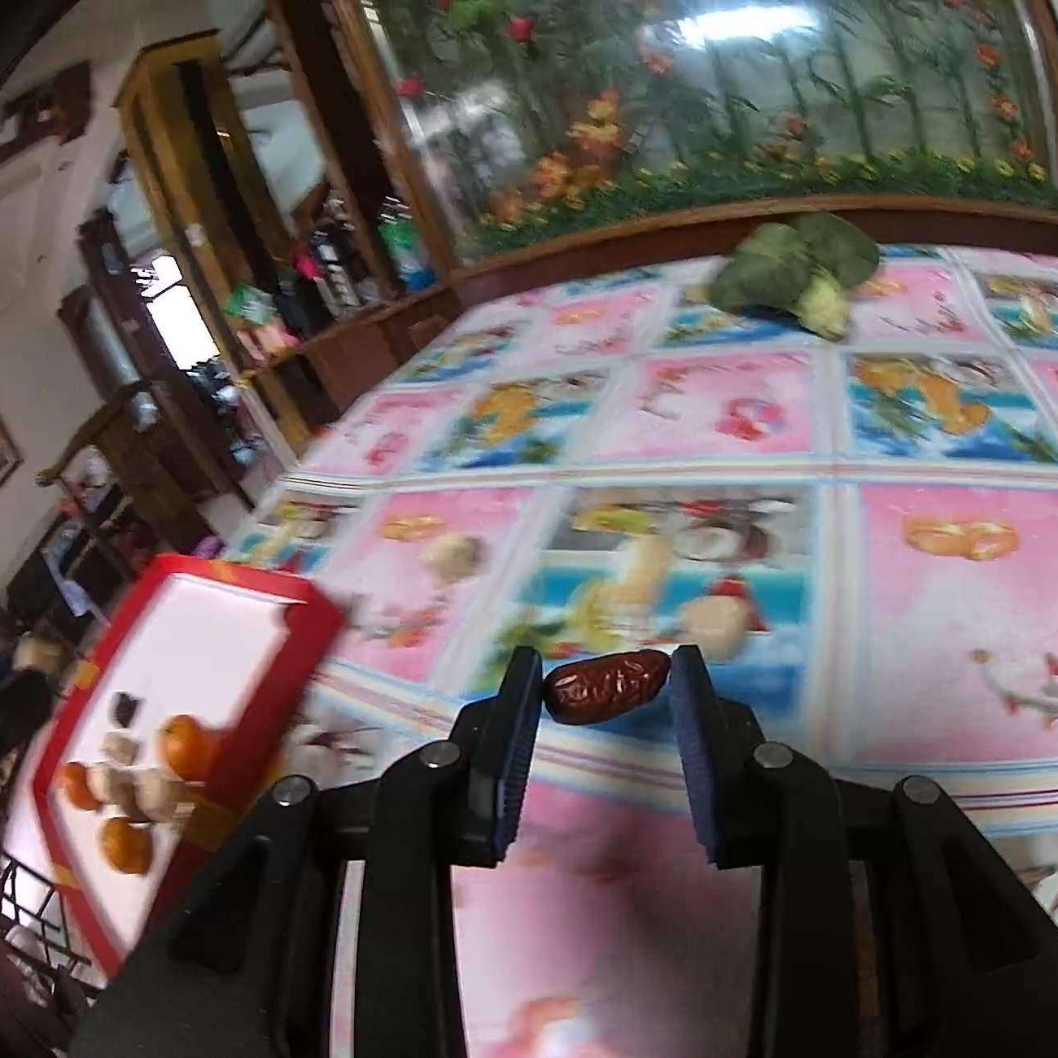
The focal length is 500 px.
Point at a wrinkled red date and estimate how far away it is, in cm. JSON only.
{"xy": [601, 688], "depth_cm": 11.5}
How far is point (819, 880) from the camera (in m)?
0.049
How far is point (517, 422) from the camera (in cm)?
34.3
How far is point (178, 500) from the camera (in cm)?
86.6
